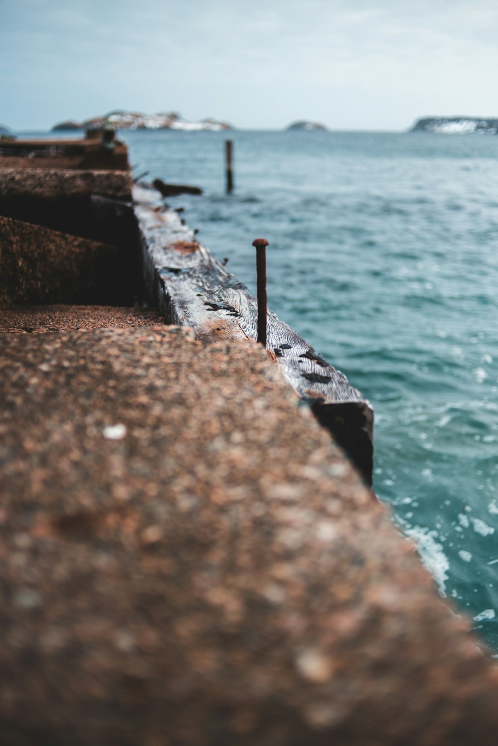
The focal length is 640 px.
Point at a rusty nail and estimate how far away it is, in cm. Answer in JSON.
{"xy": [261, 287], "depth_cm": 140.6}
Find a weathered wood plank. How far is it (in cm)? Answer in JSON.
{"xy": [237, 318], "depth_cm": 158.6}
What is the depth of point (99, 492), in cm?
86.6
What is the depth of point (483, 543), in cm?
236.0
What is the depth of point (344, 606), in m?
0.768
